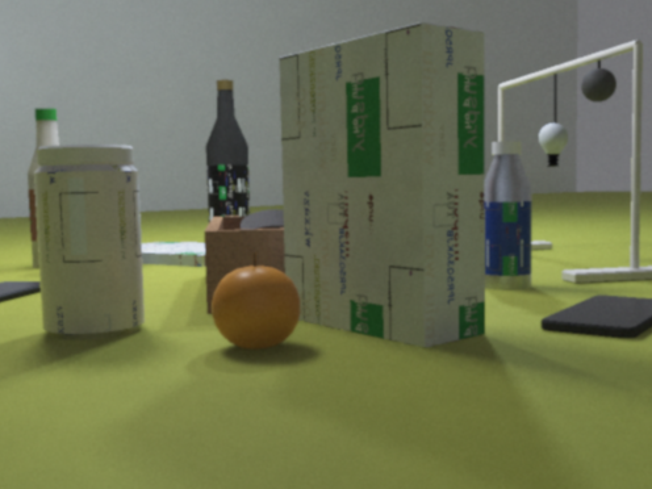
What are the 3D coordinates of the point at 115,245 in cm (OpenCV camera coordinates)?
(-16.1, 0.1, 57.9)

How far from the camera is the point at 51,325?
580mm

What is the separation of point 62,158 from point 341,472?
0.366m

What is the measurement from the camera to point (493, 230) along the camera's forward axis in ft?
2.594

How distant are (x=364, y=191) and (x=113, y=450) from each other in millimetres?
290

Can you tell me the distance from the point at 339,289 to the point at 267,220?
0.233 metres

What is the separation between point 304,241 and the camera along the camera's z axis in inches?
24.66

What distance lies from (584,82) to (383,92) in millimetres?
461

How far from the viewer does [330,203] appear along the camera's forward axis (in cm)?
59.6

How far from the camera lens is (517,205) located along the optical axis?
78.2cm

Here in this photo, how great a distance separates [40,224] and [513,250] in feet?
1.515

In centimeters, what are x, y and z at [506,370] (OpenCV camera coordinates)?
(11.0, 7.7, 46.2)

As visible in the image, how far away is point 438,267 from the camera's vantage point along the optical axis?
1.740ft

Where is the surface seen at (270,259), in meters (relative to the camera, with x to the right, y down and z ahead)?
(-0.050, 0.014, 0.685)

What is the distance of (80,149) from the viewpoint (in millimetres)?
565

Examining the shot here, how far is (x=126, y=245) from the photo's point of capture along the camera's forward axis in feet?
1.926

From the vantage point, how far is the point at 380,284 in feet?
1.827
